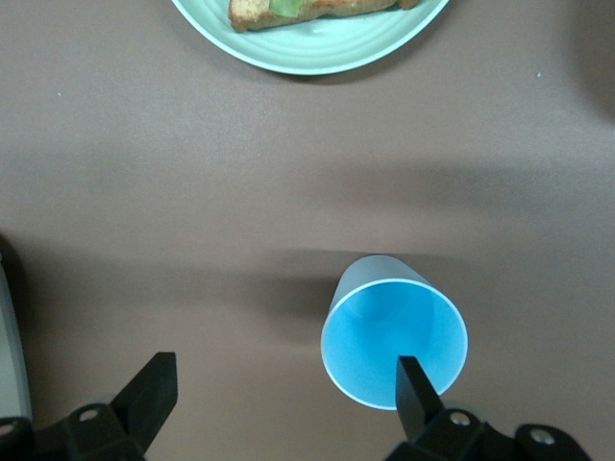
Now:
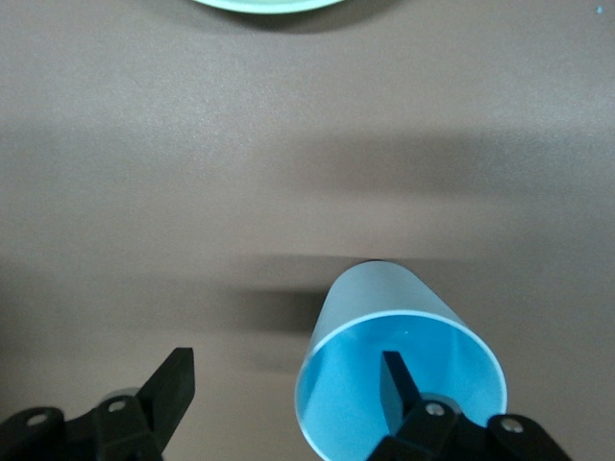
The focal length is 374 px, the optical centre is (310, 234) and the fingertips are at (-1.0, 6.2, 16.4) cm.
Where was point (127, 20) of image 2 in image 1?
[196, 71]
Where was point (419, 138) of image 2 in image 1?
[411, 162]
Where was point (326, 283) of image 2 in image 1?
[338, 272]
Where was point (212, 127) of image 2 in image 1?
[255, 151]
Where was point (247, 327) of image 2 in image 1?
[275, 305]
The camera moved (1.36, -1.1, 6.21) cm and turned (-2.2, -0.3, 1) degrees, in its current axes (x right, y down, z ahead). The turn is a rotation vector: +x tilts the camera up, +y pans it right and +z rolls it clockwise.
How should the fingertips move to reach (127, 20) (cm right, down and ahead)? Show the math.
In image 1: (196, 71)
Lens distortion: small
Without the rotation = (196, 71) rotated by (2.2, 0.3, -1) degrees = (193, 56)
Disparity in x = 193 - 127 = 66 px
Pixels from centre = 193 - 310 = -117 px
Depth = (focal length · move right - pixels from centre · move ahead) / disparity = (374 · 1.36 - (-117) · 6.21) / 66 = (508.64 - (-726.57)) / 66 = 1235.21 / 66 = 18.7 cm
Right of the camera ≈ -9.3 cm
Down from the camera ≈ -10.8 cm
From the fingertips = (right, down, depth) - fingertips = (-9.3, -10.8, 18.7) - (-1.0, 6.2, 16.4) = (-8.3, -17.0, 2.3) cm
Between the fingers? no
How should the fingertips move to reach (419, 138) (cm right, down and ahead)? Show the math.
In image 1: (411, 162)
Lens distortion: small
Without the rotation = (411, 162) rotated by (2.2, 0.3, -1) degrees = (413, 145)
Disparity in y = 145 - 138 = 7 px, too small to triangulate
Depth by eye ≈ 19.0 cm
Right of the camera = (x - centre x) · depth / focal length = (419 - 310) · 19.0 / 374 = 5.5 cm
Down from the camera = (y - centre y) · depth / focal length = (138 - 234) · 19.0 / 374 = -4.9 cm
From the fingertips = (right, down, depth) - fingertips = (5.5, -4.9, 19.0) - (-1.0, 6.2, 16.4) = (6.5, -11.1, 2.6) cm
Between the fingers? no
